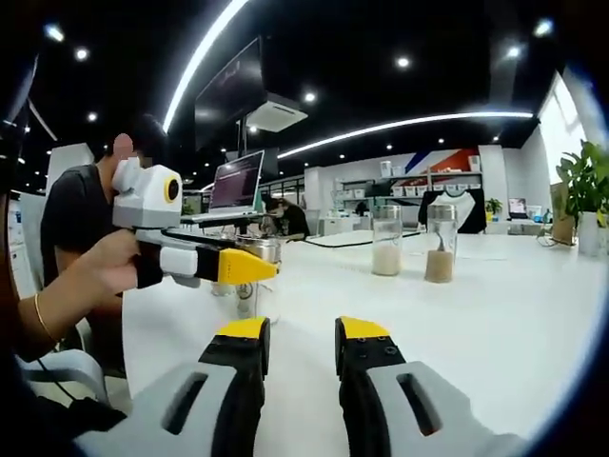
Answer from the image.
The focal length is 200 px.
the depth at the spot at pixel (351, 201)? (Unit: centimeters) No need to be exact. approximately 560 centimeters
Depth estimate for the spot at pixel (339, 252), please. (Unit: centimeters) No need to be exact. approximately 55 centimeters
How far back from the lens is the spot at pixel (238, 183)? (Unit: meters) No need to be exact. approximately 0.78 meters
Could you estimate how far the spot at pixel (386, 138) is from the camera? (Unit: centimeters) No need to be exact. approximately 464 centimeters
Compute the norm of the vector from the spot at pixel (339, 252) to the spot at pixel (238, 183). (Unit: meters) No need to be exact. approximately 0.50 meters
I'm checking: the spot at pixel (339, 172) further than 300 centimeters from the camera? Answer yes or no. yes
